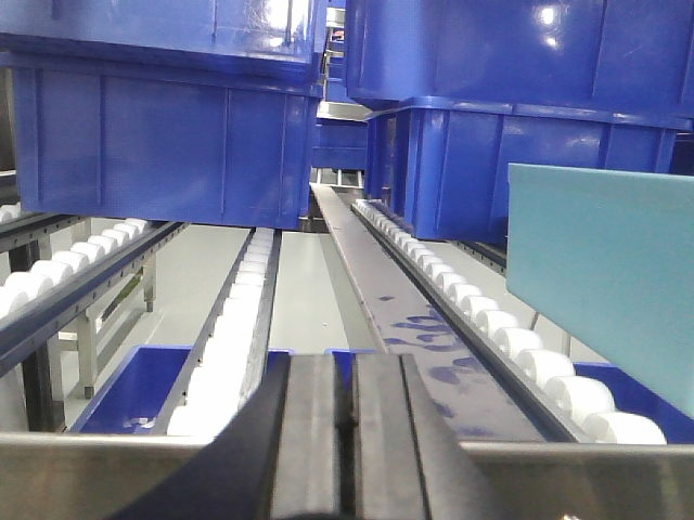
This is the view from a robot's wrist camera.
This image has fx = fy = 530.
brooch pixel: Brooch not found.
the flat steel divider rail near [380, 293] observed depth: 15.5 inches.
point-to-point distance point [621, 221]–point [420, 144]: 13.2 inches.
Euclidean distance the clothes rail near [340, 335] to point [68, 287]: Not in this picture.
